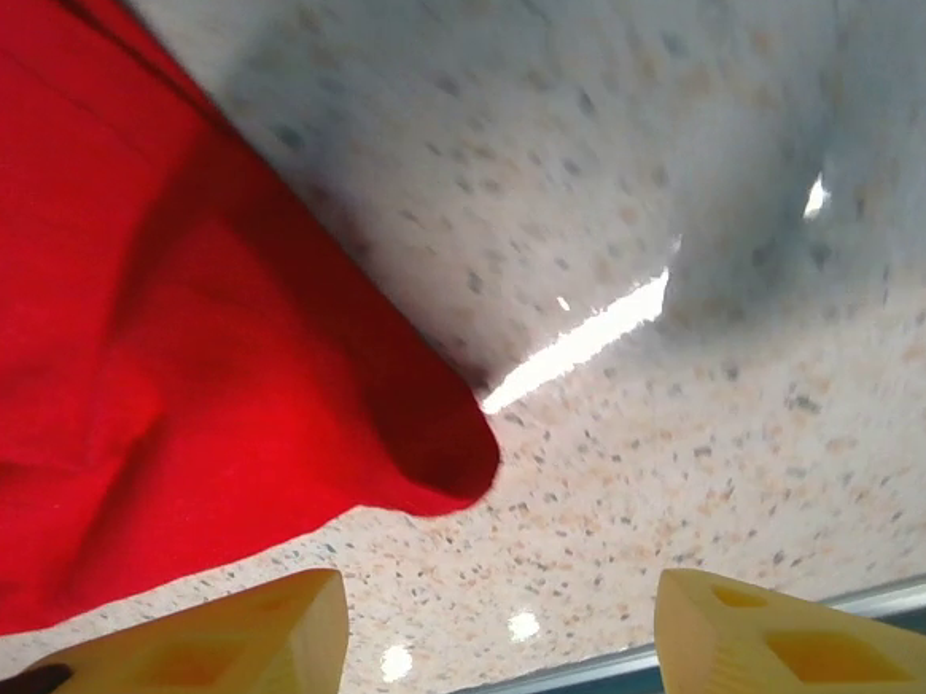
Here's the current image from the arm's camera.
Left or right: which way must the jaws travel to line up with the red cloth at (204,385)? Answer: left
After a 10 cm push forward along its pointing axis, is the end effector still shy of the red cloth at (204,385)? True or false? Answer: false
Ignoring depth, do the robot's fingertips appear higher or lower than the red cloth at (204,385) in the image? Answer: lower
